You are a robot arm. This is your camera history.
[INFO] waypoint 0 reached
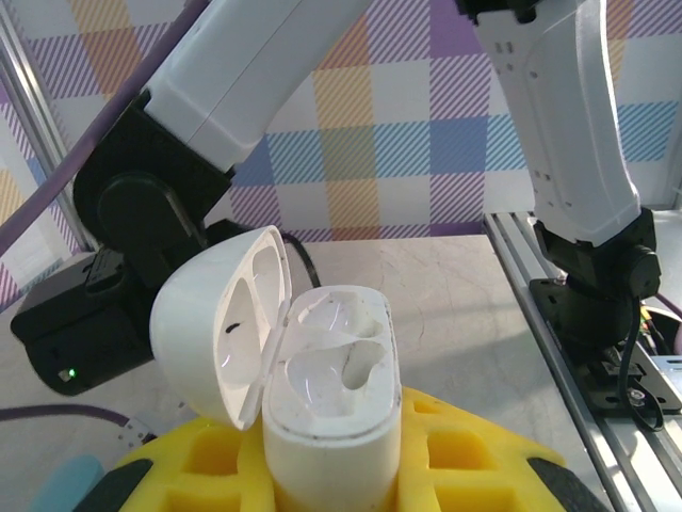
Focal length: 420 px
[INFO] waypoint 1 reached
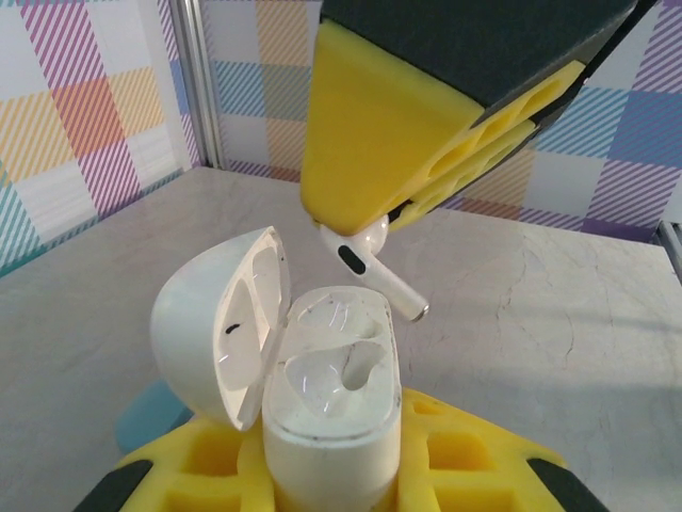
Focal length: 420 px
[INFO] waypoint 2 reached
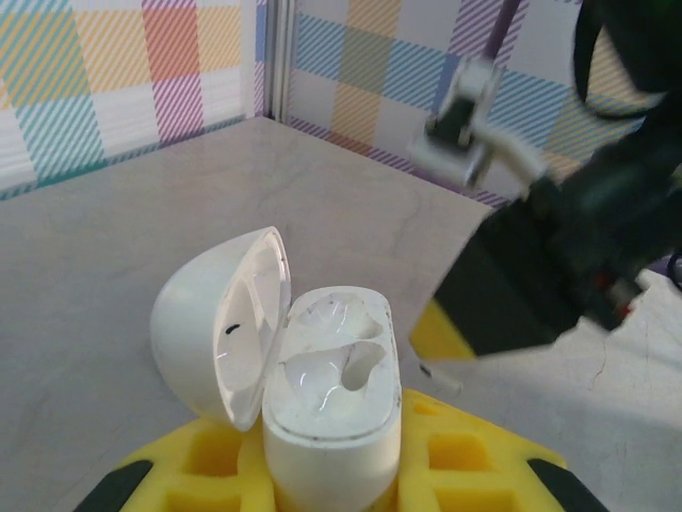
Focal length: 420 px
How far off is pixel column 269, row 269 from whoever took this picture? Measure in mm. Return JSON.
{"value_mm": 83}
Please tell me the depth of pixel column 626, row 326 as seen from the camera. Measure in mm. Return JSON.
{"value_mm": 425}
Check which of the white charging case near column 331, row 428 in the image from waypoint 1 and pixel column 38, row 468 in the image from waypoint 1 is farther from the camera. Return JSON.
{"value": "pixel column 38, row 468 in the image from waypoint 1"}
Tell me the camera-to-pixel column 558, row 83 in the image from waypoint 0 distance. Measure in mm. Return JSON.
{"value_mm": 258}
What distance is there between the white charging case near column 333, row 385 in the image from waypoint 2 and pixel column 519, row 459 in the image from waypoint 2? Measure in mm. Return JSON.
{"value_mm": 29}
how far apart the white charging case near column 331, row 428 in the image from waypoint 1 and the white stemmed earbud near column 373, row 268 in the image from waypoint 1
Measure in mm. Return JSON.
{"value_mm": 44}
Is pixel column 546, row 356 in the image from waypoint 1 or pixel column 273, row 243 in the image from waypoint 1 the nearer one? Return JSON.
{"value": "pixel column 273, row 243 in the image from waypoint 1"}
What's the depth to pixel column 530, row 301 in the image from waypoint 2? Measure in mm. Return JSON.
{"value_mm": 184}
